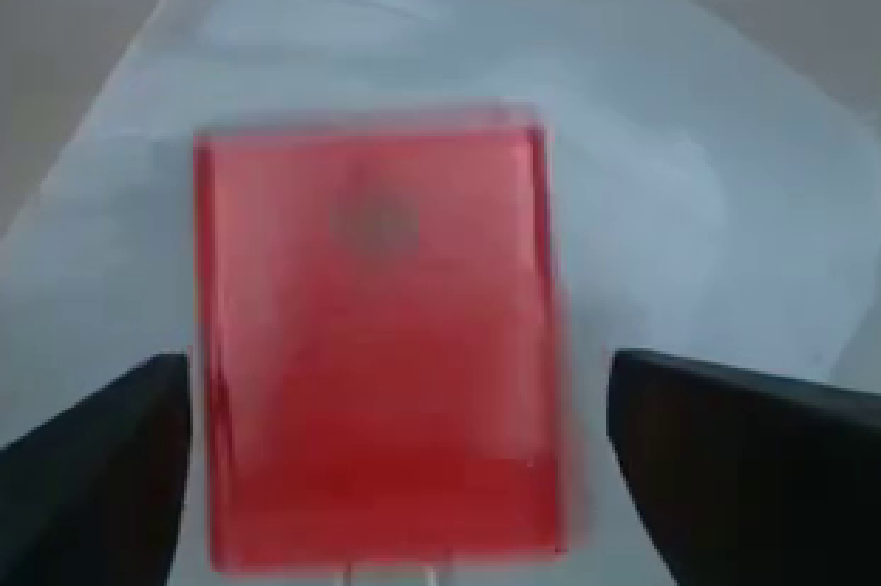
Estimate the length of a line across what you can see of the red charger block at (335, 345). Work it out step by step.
Physical size ≈ 4.4 cm
Edges: (204, 352), (557, 334)
Apparent size = √((557 − 204)² + (352 − 334)²) = 353 px
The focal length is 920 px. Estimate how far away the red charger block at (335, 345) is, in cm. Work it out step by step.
Distance = focal length × physical size / apparent size = 920 × 4.4 / 353 = 11.5 cm
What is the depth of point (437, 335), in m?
0.114
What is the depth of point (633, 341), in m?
0.149
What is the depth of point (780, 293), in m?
0.148
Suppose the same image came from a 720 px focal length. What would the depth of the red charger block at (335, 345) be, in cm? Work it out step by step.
Distance = focal length × physical size / apparent size = 720 × 4.4 / 353 = 9.0 cm
